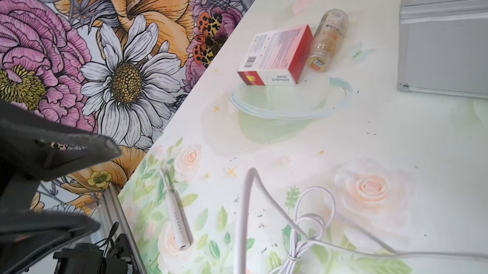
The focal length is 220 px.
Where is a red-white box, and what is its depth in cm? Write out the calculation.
Position in the image: (274, 59)
Edges: (274, 30), (274, 84)
Apparent size = 84 - 30 = 54 px
Real size ≈ 11.4 cm
Depth = focal length * real size / apparent size = 220 * 11.4 / 54 = 46.4 cm
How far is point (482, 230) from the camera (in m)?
0.233
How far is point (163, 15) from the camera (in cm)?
59.1
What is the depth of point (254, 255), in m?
0.357
